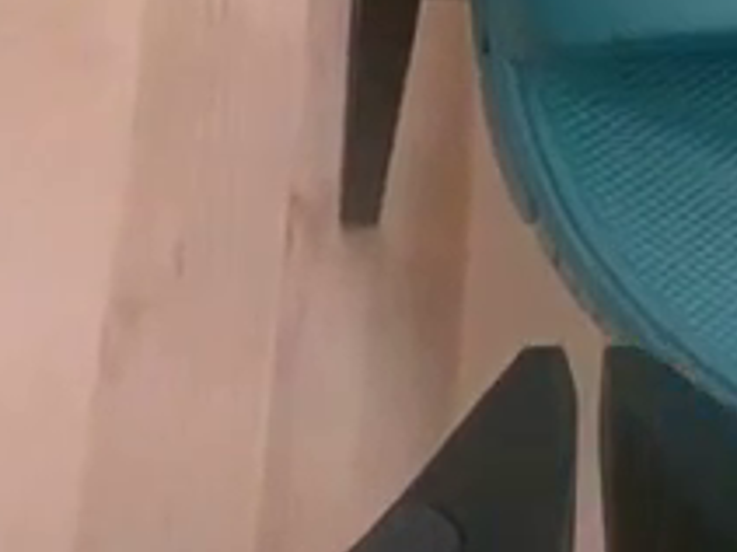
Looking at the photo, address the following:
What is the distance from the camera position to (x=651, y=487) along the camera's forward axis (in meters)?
0.083

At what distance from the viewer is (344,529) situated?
30.0cm

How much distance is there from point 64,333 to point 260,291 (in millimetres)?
52

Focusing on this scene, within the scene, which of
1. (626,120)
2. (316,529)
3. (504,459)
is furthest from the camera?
(316,529)

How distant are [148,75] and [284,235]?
0.204ft

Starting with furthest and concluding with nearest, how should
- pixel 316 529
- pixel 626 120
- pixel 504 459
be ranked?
pixel 316 529, pixel 626 120, pixel 504 459

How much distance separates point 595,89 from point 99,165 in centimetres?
20.3

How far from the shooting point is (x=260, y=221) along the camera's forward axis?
319mm

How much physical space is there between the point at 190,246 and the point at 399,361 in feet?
0.215

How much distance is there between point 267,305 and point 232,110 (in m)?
0.058

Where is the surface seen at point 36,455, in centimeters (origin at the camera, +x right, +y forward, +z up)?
(-8.4, 30.4, -4.5)

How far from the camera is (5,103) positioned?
32.7cm

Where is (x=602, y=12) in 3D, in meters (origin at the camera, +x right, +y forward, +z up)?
(0.028, 0.131, 0.031)

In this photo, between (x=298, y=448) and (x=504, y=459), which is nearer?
(x=504, y=459)

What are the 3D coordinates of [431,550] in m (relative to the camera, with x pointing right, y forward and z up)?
(0.004, 0.067, -0.016)

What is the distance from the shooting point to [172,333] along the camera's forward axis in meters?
0.312

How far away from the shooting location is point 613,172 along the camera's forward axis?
14.6cm

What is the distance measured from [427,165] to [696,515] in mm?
254

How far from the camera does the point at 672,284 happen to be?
141mm

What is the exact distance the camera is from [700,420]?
0.086 meters

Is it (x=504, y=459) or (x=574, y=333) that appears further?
(x=574, y=333)

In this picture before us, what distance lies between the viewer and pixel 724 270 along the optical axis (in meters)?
0.143
